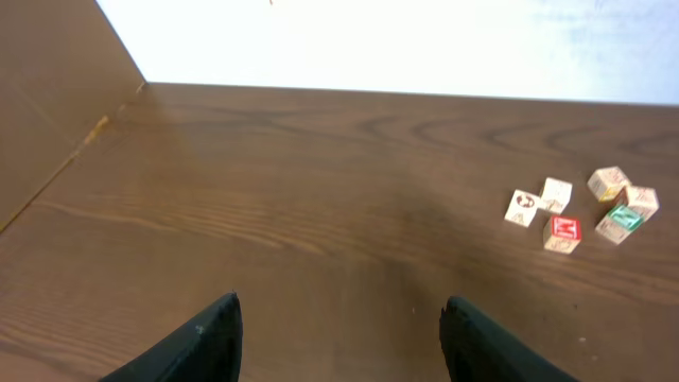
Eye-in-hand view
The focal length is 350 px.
Query: Which is farther away in this picture, the surface at (263, 122) or the surface at (257, 250)? Answer in JSON.
Result: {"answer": "surface at (263, 122)"}
Query: Quick one: depth of the surface at (534, 54) in inches? Roughly is fine. Answer in JSON.
Result: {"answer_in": 21}
Query: Based on this photo, what's the distance between the surface at (257, 250) and the surface at (101, 42) in inches? Roughly is fine. Answer in JSON.
Result: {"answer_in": 21}
Query: Check whether the distance from the camera to the surface at (551, 70) is below 30 inches. Answer in JSON.
Result: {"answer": true}
Query: how far the surface at (55, 121) from the surface at (263, 122)
In inches, please. Roughly is fine. Answer in JSON.
Result: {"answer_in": 14}
Query: How far is the surface at (551, 70) located from the surface at (401, 228) in inches? Roughly is fine. Answer in JSON.
Result: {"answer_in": 14}
